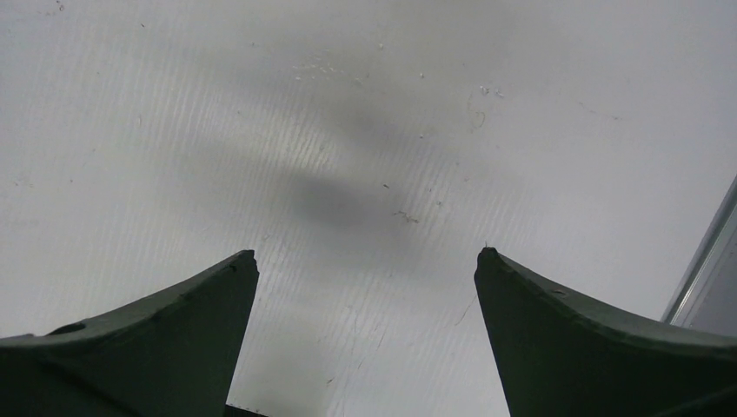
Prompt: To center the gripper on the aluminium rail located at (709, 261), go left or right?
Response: Right

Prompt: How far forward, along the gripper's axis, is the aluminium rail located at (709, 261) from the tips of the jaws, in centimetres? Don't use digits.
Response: Six centimetres

